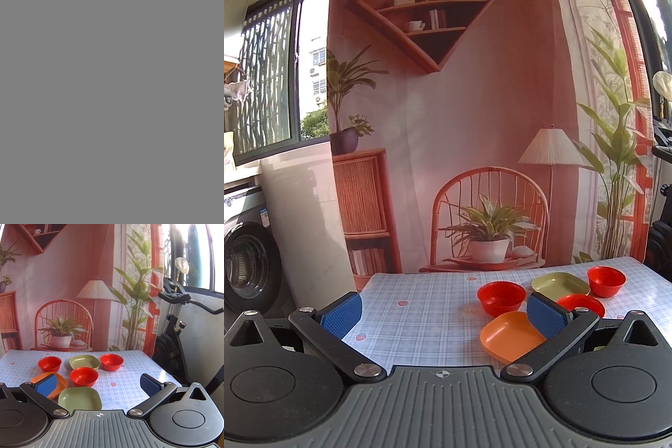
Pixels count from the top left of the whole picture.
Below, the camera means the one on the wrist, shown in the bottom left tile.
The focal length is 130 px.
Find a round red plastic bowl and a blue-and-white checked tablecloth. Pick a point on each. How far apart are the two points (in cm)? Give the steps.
Round red plastic bowl: at (84, 377), depth: about 56.9 cm
Blue-and-white checked tablecloth: at (130, 379), depth: about 58.3 cm
Gap across the image: about 21.5 cm
Depth gap = 58.3 - 56.9 = 1.4 cm
Distance = sqrt(gap across the image^2 + depth gap^2) = sqrt(21.5^2 + 1.4^2) = 21.5 cm
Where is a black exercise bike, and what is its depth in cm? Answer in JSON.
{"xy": [175, 328], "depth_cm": 87.1}
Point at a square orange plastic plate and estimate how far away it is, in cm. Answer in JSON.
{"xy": [60, 383], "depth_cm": 51.1}
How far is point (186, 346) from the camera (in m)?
1.04
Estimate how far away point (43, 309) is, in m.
0.79
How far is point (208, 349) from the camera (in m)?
0.76
